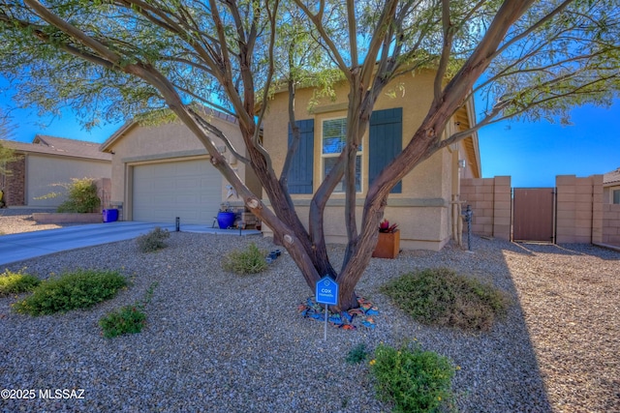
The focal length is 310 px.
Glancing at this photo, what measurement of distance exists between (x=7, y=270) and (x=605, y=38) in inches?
361

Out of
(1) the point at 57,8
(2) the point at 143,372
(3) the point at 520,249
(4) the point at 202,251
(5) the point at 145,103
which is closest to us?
(2) the point at 143,372

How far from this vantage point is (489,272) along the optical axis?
5.21 meters

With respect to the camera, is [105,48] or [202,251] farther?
[202,251]

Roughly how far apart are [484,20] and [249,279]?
494 centimetres

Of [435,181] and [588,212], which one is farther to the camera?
[588,212]

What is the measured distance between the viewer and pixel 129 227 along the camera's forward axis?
9953mm

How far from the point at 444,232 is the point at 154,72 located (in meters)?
6.12

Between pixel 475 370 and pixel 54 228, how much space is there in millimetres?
12234

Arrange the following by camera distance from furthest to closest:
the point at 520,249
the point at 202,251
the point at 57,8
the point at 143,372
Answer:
the point at 520,249, the point at 202,251, the point at 57,8, the point at 143,372

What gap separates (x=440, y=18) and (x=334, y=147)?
3.37 metres

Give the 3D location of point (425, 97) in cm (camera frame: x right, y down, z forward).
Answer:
(233, -220, 627)

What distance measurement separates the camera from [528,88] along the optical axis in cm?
412

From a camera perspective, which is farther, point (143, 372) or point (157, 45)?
point (157, 45)

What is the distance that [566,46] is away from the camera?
4.32 meters

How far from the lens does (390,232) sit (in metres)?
5.71

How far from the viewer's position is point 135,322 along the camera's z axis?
3447 millimetres

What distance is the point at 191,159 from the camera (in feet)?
35.1

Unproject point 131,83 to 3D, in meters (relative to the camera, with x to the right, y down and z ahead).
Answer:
(-2.74, -1.88, 4.78)

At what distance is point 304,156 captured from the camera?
7.29 meters

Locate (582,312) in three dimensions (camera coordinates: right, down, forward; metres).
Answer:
(3.29, 1.28, 3.76)

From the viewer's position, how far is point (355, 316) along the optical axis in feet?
11.6

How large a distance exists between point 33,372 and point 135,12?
4.08 m
